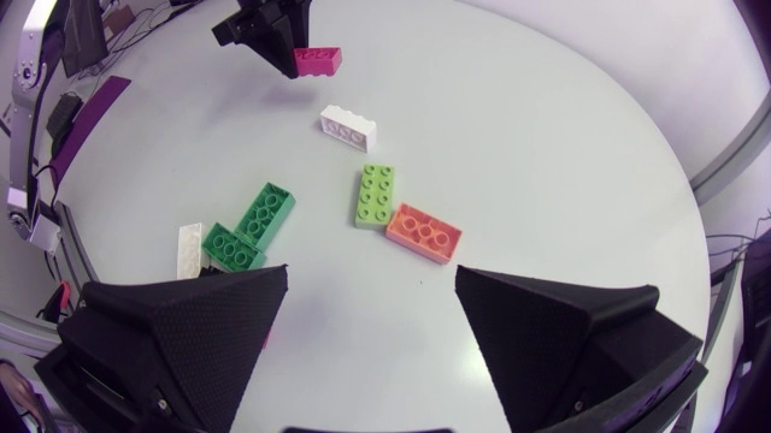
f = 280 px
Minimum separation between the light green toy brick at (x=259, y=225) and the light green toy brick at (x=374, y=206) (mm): 60 millimeters
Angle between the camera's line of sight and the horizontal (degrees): 67°
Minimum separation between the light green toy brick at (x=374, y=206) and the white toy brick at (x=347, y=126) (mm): 31 millimeters
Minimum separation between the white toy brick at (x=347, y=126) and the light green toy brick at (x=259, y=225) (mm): 87 millimeters
